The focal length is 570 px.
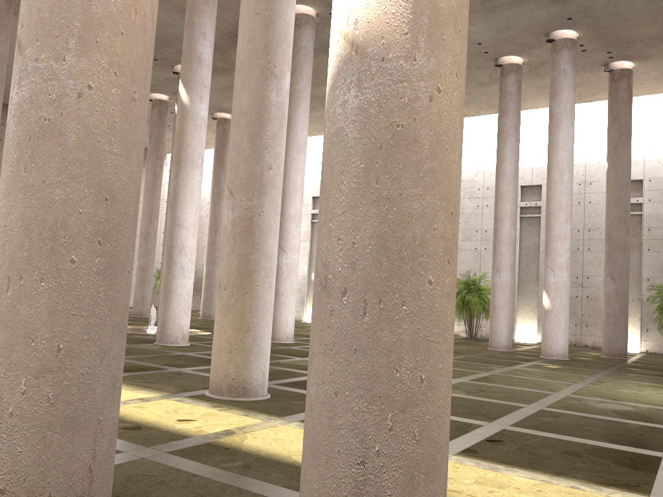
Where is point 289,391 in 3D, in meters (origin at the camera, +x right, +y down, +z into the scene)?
(-0.62, 2.11, 8.45)

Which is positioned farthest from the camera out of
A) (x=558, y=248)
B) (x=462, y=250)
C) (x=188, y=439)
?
(x=462, y=250)

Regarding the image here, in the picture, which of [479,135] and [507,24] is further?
[479,135]

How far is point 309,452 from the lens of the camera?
2996mm

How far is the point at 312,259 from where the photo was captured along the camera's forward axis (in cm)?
3379

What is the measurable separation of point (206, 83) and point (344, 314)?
525 inches

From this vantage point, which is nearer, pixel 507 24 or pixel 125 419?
pixel 125 419

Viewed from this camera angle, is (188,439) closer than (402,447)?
No

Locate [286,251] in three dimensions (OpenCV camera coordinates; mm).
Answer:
(-1365, 88, 17415)

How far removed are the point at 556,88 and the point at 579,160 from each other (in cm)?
859

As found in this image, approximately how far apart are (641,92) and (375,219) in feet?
80.3

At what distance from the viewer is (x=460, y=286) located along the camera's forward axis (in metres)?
26.3

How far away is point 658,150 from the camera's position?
24370 mm

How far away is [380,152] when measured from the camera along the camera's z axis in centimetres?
293

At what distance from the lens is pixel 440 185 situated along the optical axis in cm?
298

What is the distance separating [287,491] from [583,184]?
2509 cm

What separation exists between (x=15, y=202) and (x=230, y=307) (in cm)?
458

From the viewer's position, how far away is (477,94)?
968 inches

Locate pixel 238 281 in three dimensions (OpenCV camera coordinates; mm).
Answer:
(-1241, 437, 7669)

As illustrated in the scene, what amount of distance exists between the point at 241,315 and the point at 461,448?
333 cm

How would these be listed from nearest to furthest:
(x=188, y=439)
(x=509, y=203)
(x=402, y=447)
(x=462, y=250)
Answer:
(x=402, y=447) → (x=188, y=439) → (x=509, y=203) → (x=462, y=250)

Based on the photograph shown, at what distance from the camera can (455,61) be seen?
10.1 ft

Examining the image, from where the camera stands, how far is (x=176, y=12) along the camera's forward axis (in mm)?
19013
